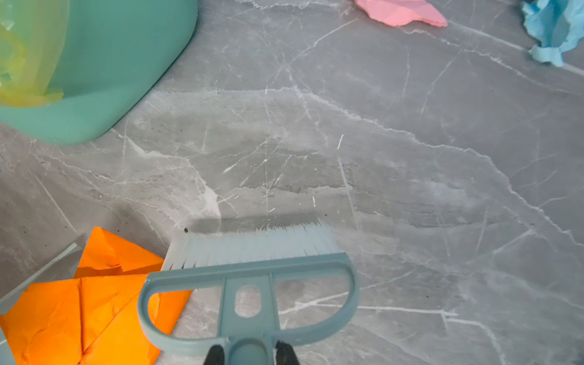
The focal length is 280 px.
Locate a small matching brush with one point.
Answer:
(250, 272)

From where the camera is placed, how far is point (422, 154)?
0.220m

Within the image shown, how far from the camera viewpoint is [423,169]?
0.711ft

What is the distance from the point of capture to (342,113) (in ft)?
0.748

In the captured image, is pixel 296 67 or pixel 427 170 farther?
pixel 296 67

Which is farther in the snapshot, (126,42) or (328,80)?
(328,80)

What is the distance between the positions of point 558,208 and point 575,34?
121 millimetres

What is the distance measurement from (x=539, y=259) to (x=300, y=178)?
15.7cm

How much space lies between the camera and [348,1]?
258mm

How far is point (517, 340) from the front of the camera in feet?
0.614

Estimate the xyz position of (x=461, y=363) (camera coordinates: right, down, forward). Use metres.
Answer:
(0.100, 0.103, 0.182)

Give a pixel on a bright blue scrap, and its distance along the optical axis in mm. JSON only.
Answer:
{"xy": [566, 8], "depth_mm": 231}

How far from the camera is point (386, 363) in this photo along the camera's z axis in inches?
7.09

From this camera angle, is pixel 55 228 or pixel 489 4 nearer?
pixel 55 228

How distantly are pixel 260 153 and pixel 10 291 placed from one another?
213 millimetres

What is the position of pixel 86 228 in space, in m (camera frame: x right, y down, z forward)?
(-0.159, 0.033, 0.196)

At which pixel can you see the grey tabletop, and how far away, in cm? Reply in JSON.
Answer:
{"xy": [424, 215], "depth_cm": 20.7}

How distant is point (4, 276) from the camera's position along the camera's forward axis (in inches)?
7.23

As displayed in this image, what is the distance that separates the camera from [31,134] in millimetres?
183

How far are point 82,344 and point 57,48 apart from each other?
6.18 inches
